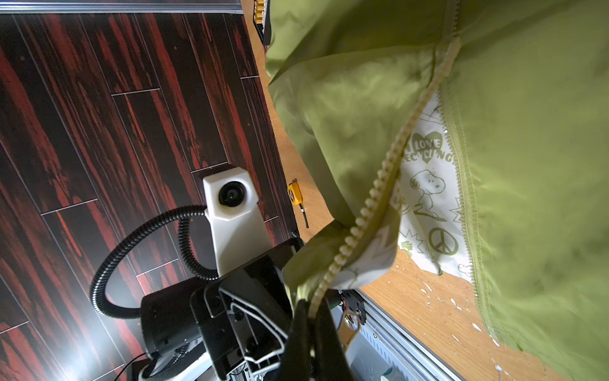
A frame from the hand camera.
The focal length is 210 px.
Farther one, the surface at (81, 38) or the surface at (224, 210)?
The surface at (81, 38).
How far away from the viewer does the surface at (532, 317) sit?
About 6.8 inches.
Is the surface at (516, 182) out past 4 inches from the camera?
Yes.
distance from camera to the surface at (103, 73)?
About 21.3 inches.
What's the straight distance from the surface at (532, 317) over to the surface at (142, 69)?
About 33.6 inches.
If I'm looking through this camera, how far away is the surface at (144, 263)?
About 24.7 inches.
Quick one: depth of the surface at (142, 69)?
About 22.7 inches.
